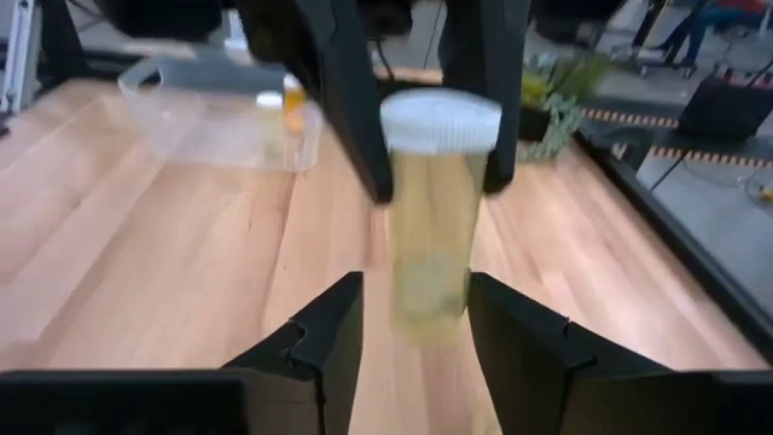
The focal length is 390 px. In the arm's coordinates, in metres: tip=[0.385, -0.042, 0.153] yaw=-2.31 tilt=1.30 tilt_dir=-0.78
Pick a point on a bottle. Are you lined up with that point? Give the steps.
Bottle: at (436, 218)
Spot straight below the gripper: (421, 286)
Gap right in the picture: about -0.001 m
Gap up in the picture: about -0.003 m
Picture right, in the arm's axes = (cos(yaw), sin(yaw)) = (cos(-2.31), sin(-2.31)) = (-0.674, -0.739)
Picture up, in the arm's axes = (-sin(yaw), cos(yaw)) = (0.739, -0.674)
Move = gap right * picture right + gap up * picture up = -0.001 * (-0.674, -0.739) + (-0.003) * (0.739, -0.674) = (-0.002, 0.003) m
New position = tip + move = (0.385, -0.042) + (-0.002, 0.003) = (0.383, -0.039) m
Distance to move = sqrt((-0.002)^2 + 0.003^2) = 0.004 m
Lined up (within 0.02 m)? 0.004 < 0.02, so yes
